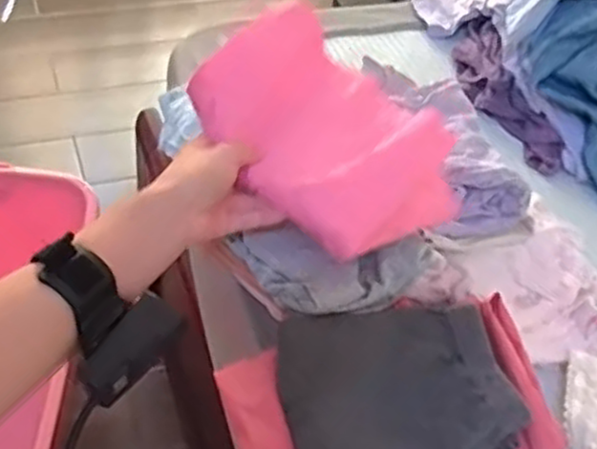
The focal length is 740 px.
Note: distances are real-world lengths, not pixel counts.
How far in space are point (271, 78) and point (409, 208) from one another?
15.3 cm

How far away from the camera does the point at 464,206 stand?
2.346 ft

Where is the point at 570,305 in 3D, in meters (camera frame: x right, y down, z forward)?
(0.242, 0.073, 0.678)

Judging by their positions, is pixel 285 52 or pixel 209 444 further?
pixel 209 444

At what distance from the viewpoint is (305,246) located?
63.0cm

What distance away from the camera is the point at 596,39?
2.706 feet

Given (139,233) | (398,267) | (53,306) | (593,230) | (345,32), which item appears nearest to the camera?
(53,306)

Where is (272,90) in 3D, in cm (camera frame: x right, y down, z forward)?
(-2.1, -10.7, 60.5)

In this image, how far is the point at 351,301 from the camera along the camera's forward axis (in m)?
0.59

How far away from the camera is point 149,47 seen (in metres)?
1.85

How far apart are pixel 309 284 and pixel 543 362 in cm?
22.3

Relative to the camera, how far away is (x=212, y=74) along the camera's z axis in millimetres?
578

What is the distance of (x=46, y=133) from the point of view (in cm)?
164.5

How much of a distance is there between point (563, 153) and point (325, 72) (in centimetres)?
34.1

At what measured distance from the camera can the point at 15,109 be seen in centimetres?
165.2

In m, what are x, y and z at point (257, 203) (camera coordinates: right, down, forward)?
(-0.032, -0.016, 0.574)

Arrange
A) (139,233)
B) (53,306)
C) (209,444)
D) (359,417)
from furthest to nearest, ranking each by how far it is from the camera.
(209,444)
(359,417)
(139,233)
(53,306)

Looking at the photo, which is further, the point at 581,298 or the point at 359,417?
the point at 581,298

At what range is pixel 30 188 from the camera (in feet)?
3.80

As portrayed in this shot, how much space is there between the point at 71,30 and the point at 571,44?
1.28 m

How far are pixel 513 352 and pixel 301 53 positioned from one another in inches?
11.57

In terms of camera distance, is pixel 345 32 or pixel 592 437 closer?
pixel 592 437

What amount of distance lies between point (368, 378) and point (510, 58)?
48.5 cm
